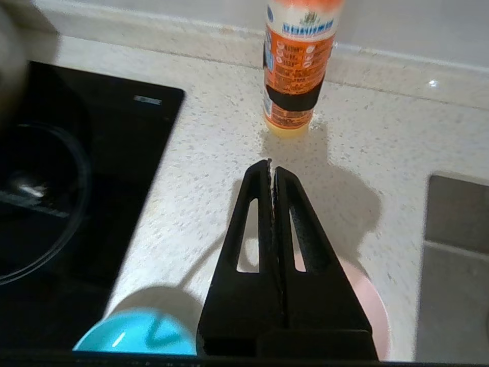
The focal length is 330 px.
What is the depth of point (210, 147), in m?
0.378
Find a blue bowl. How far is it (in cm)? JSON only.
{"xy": [139, 330], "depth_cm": 29.6}
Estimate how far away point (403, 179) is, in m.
0.357
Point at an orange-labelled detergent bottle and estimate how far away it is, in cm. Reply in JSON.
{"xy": [302, 19], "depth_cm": 23.4}
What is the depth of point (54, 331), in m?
0.309
